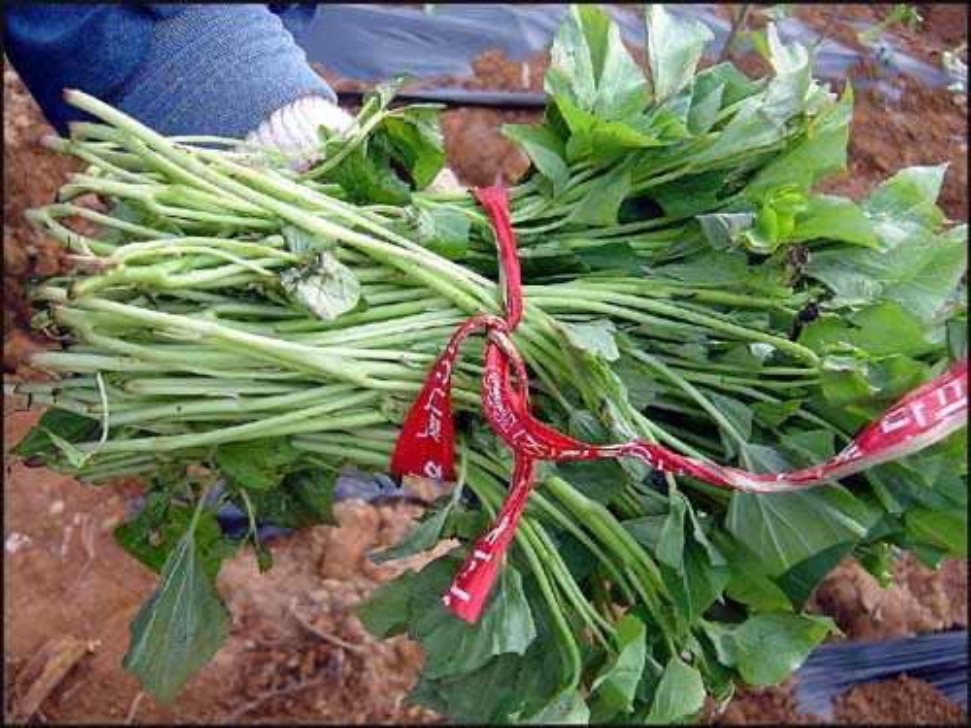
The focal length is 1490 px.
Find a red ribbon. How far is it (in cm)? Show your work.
Pixel: (554, 445)
Edges: (406, 426), (962, 426)
Size in the image = 962 − 406 = 556 px
Actual size ≈ 24.1 cm
Distance = focal length × actual size / size in the image = 1490 × 24.1 / 556 = 64.6 cm
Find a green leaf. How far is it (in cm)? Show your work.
Pixel: (177, 626)
Edges: (156, 699), (191, 536)
Size in the image = √((191 − 156)² + (699 − 536)²) = 167 px
Actual size ≈ 8.2 cm
Distance = focal length × actual size / size in the image = 1490 × 8.2 / 167 = 73.2 cm
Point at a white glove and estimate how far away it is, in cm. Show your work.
Pixel: (305, 136)
Edges: (267, 119), (463, 187)
Size in the image = √((463 − 267)² + (187 − 119)²) = 207 px
Actual size ≈ 11.9 cm
Distance = focal length × actual size / size in the image = 1490 × 11.9 / 207 = 85.7 cm
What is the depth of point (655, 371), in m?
0.690
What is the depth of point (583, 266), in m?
0.708
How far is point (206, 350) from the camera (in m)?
0.656
